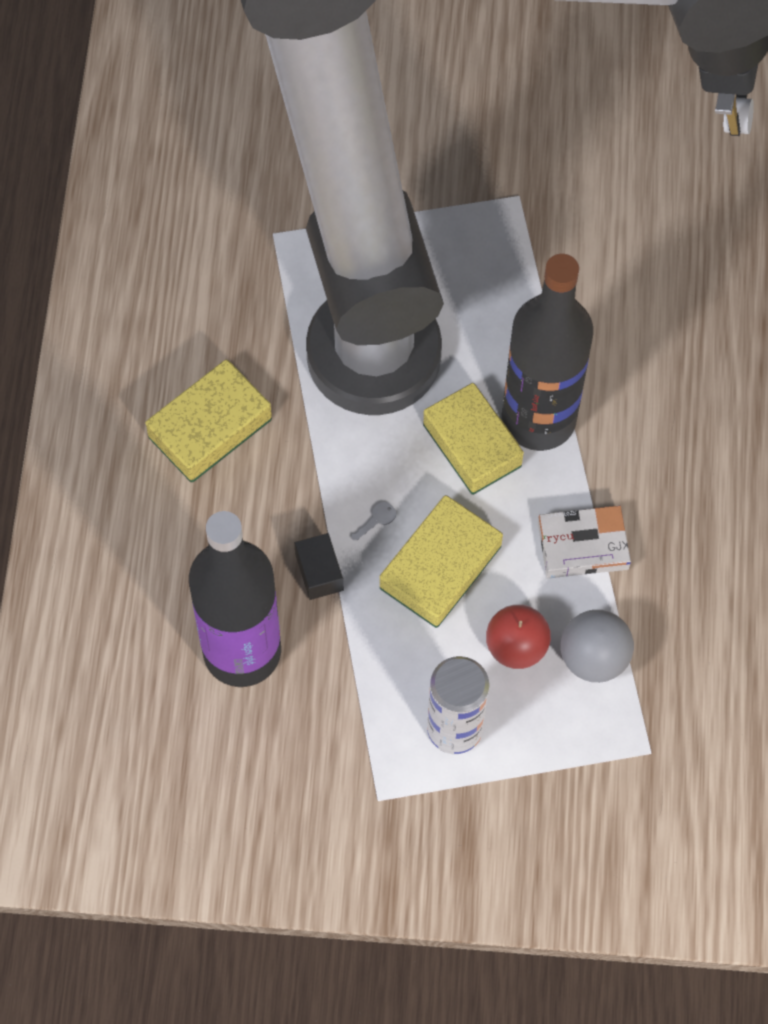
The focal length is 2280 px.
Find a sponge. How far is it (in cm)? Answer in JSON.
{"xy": [473, 438], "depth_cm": 224.9}
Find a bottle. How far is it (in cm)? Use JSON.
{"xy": [548, 360], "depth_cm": 210.8}
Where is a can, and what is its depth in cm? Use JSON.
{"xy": [457, 704], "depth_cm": 203.5}
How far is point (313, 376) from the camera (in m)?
2.295
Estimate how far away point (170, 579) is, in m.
2.227
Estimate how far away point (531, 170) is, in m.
2.415
